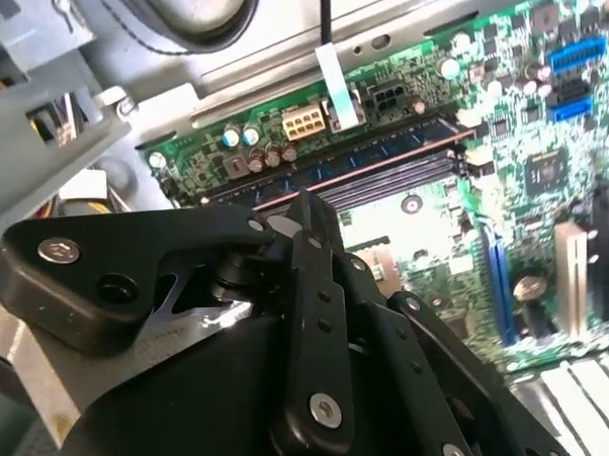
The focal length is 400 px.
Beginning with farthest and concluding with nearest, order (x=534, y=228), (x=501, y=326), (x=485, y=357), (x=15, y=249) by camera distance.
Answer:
1. (x=485, y=357)
2. (x=501, y=326)
3. (x=534, y=228)
4. (x=15, y=249)

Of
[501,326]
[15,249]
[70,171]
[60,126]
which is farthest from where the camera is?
[501,326]

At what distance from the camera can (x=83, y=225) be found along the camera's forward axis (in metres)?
0.076

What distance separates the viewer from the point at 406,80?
18.7cm

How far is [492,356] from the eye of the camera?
0.285m

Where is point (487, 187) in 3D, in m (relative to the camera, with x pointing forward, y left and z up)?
(0.218, -0.099, 0.022)

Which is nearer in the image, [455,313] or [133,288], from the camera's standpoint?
[133,288]

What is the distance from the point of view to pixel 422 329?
0.349 feet

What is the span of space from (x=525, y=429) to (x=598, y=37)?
0.590 feet

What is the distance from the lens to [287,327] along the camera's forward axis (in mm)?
80

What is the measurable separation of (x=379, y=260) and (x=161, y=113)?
0.145 meters

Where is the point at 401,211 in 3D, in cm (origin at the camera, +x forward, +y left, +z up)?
(22.4, -5.4, 0.9)

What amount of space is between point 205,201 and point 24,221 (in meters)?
0.140

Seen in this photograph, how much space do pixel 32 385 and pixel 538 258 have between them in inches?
10.15

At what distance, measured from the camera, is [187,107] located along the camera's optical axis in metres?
0.197

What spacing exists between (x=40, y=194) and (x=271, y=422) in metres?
0.110

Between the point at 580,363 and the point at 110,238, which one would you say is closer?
the point at 110,238

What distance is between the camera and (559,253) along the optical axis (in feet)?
0.764

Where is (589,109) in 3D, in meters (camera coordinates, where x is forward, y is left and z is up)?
(0.189, -0.135, 0.056)

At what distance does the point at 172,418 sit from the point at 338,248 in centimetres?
7.9

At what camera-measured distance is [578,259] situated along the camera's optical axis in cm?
22.4

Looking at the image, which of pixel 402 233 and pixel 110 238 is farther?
pixel 402 233

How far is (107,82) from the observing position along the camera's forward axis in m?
0.198
